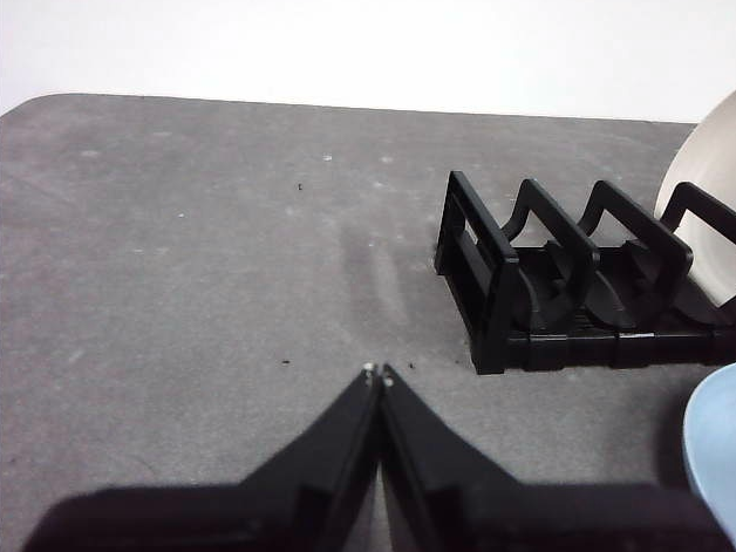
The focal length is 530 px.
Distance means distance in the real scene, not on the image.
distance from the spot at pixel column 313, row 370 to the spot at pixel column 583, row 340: 15.8 cm
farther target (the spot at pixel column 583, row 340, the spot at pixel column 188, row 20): The spot at pixel column 188, row 20
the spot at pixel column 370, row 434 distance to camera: 10.9 cm
